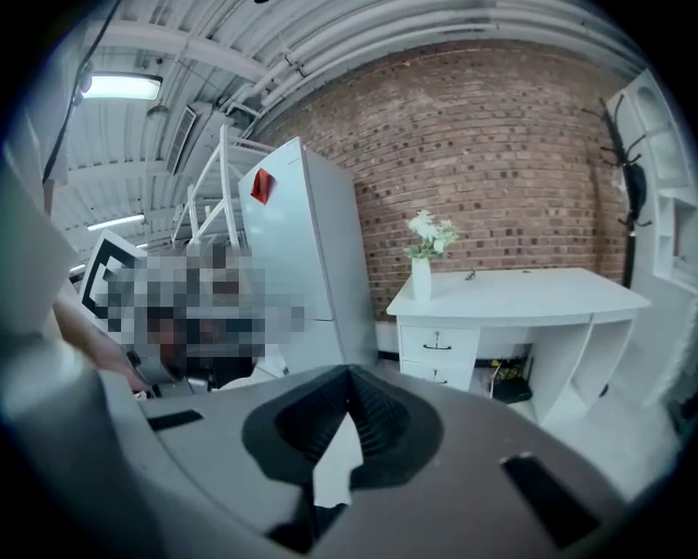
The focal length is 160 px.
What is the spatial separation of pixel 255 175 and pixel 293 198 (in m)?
0.284

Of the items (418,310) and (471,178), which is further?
(471,178)

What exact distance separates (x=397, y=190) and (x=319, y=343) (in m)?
1.035

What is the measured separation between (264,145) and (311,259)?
116.4cm

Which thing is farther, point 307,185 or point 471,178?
point 471,178

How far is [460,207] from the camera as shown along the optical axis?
844 millimetres

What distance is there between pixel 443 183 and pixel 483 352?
1.115 metres

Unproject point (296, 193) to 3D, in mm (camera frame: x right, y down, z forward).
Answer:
(-216, -361, 636)

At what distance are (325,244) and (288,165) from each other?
1.261 feet

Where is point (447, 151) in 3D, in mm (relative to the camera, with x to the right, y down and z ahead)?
(605, -785, 777)

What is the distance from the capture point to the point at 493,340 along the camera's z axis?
845mm

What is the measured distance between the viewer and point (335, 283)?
786 millimetres

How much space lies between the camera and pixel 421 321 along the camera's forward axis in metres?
0.603

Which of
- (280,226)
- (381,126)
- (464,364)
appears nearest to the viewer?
(464,364)

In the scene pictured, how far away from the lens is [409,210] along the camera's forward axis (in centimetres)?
98.8

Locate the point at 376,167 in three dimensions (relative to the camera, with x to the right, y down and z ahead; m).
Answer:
(0.196, -0.766, 1.002)

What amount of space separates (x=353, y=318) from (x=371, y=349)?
0.411 metres

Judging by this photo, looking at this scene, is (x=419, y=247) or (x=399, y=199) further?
(x=399, y=199)

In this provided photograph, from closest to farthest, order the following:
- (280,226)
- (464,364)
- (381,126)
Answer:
1. (464,364)
2. (280,226)
3. (381,126)

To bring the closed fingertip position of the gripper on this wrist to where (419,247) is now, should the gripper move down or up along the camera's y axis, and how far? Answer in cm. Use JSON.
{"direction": "up", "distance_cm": 17.4}

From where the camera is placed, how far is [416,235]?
3.316ft

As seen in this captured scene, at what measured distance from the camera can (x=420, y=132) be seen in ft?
2.658

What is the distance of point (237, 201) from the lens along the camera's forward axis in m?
0.858

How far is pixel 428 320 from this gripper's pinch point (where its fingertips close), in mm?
581

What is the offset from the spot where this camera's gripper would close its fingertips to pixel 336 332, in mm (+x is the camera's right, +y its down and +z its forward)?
(-47, 192, 663)

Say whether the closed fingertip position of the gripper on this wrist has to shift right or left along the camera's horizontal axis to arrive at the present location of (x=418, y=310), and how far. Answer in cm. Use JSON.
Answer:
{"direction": "right", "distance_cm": 25.5}

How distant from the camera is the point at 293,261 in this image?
2.428 ft
